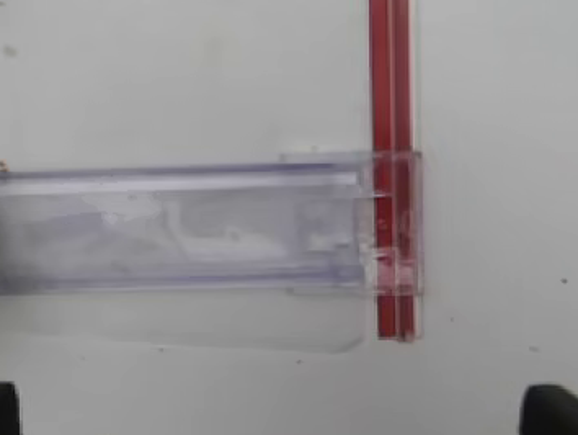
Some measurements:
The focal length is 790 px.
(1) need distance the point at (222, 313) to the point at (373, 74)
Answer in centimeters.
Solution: 7.6 centimeters
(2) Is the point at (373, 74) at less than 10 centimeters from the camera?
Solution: nope
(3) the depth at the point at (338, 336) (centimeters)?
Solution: 22.0 centimeters
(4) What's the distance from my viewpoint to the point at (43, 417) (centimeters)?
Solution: 23.0 centimeters
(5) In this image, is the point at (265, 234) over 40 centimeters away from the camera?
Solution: nope
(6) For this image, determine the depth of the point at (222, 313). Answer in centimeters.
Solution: 22.0 centimeters
